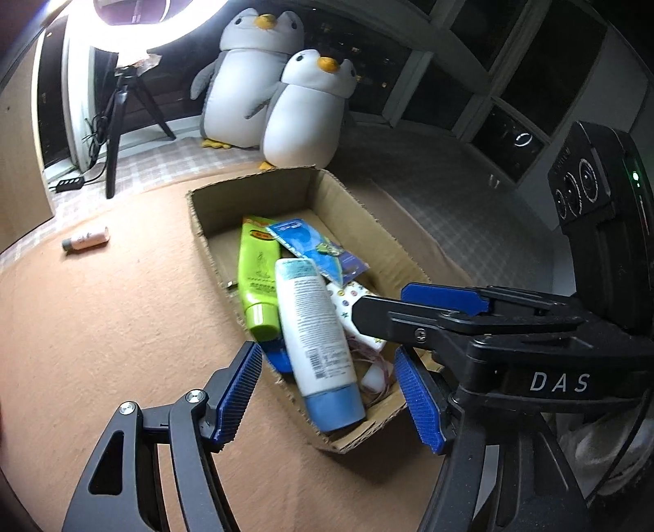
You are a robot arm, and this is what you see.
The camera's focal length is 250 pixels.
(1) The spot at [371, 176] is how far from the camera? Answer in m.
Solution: Roughly 0.467 metres.
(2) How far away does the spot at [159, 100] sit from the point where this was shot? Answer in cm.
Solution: It's 31.8 centimetres away.
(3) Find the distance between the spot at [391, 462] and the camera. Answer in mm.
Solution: It's about 185 millimetres away.
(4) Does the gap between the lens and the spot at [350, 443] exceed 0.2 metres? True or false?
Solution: False
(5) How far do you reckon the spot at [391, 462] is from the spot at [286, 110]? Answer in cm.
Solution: My estimate is 43.1 centimetres.
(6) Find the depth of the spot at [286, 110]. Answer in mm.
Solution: I'd say 286 millimetres.
